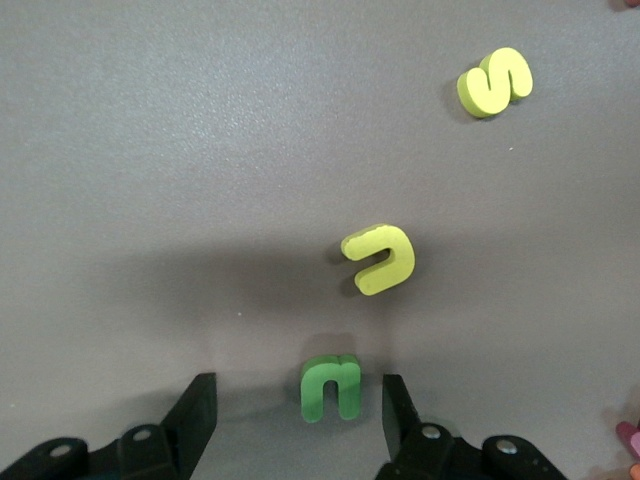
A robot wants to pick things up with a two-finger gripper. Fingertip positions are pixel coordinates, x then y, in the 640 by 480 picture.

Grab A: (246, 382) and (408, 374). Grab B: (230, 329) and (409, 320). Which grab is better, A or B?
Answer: A

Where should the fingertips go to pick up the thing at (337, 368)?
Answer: [[270, 389], [385, 381]]

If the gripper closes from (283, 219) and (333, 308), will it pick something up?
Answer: No

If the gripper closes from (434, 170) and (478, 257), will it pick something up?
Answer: No

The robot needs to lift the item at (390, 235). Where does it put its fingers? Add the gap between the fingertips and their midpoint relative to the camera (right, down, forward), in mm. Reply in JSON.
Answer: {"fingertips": [[321, 276], [433, 235]], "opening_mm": 46, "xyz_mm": [21, 4, 148]}

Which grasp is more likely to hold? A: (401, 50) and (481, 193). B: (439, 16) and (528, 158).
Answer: B

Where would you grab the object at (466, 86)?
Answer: [[465, 32], [515, 134]]

